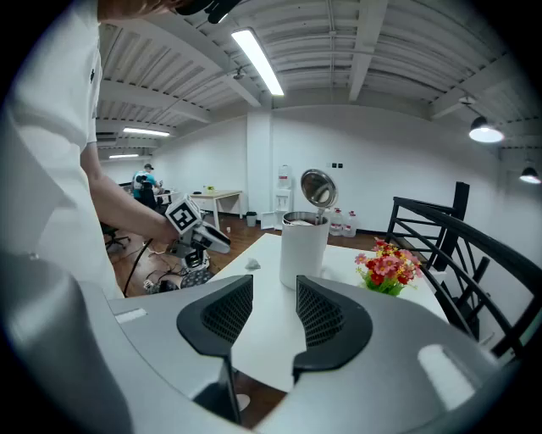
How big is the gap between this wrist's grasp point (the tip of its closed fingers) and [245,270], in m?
0.400

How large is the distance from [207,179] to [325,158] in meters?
3.238

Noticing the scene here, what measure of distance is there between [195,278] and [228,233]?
1689 mm

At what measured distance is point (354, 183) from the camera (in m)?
2.299

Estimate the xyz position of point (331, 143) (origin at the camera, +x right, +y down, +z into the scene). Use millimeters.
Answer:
(1194, -1414, 2247)

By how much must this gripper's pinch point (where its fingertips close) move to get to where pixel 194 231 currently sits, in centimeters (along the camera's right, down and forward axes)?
(-19.6, -0.7, 19.6)

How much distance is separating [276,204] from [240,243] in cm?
105.3

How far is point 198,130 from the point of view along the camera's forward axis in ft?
10.369

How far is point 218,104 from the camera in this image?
2.581 metres

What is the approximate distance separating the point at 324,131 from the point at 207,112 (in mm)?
3131

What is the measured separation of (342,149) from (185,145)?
15.048 ft

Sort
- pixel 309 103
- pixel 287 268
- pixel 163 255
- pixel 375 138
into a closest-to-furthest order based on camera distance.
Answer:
1. pixel 287 268
2. pixel 163 255
3. pixel 375 138
4. pixel 309 103

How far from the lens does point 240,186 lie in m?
3.238

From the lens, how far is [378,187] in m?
2.127

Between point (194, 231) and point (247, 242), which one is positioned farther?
point (247, 242)

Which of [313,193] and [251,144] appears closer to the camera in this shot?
[313,193]

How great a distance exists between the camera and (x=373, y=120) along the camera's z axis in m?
1.794

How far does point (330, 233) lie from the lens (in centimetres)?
251.7

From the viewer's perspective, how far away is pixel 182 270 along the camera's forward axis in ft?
4.294

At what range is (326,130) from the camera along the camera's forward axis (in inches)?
86.78

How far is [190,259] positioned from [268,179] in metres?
2.111

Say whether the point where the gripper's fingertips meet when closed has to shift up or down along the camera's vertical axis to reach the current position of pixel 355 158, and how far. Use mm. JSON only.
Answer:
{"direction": "up", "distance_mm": 1163}

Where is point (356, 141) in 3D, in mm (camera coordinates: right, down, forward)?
(1656, -1438, 2055)

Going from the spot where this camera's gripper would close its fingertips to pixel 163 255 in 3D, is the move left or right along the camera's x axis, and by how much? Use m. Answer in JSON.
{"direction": "left", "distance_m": 1.769}

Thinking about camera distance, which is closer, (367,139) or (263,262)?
(263,262)

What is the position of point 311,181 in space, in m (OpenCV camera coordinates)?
(0.118, -0.098, 0.371)

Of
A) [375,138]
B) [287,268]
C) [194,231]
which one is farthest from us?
[375,138]
